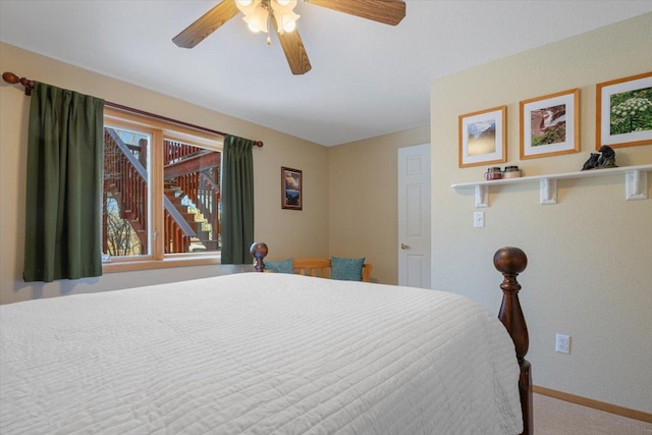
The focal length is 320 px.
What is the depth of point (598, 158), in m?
1.875
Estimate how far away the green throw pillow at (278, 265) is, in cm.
348.4
